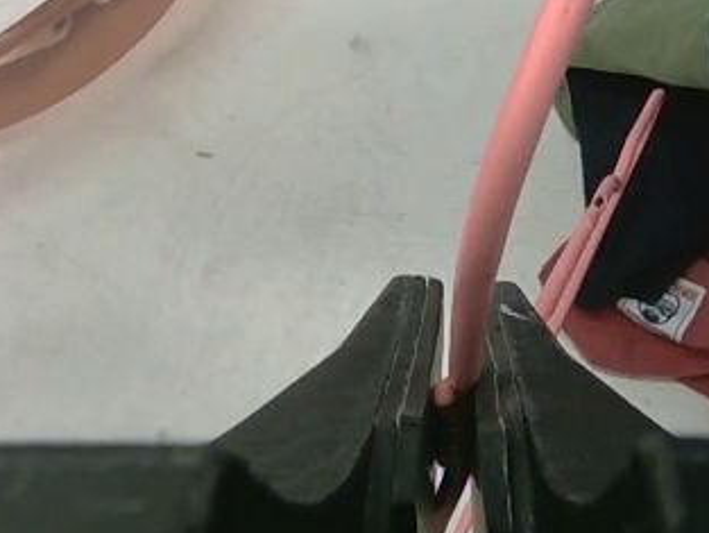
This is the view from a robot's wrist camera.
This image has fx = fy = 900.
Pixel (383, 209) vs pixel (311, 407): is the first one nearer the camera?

Nope.

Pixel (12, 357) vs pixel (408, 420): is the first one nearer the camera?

Nope.

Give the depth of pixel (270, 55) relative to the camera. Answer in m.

0.629 m, roughly.

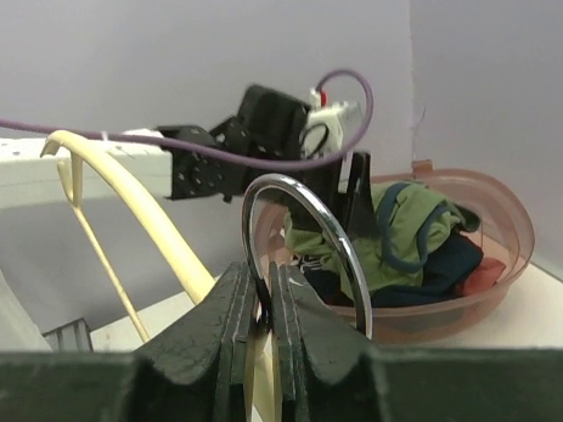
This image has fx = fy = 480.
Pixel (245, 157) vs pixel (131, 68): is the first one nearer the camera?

Yep.

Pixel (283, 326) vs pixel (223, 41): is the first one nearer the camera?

Yep.

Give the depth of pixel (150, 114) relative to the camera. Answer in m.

0.745 m, roughly.

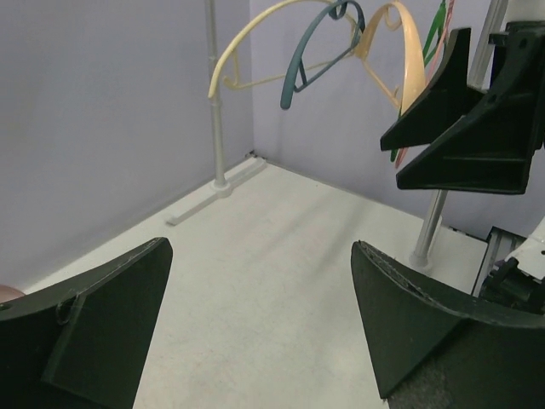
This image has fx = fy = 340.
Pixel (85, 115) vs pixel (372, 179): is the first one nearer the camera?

Yep.

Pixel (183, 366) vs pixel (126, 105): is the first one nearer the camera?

Yep.

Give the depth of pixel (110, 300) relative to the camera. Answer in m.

0.096 m, roughly.

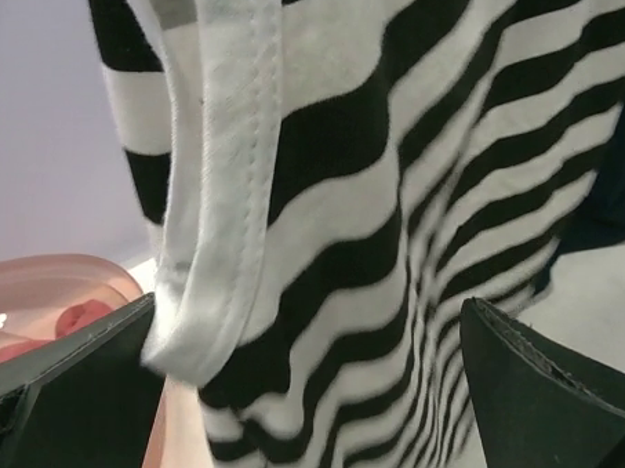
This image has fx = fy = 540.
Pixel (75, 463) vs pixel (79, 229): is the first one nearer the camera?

Yep.

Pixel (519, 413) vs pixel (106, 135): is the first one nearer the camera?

Yep.

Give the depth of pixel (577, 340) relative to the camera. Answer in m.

0.569 m, roughly.

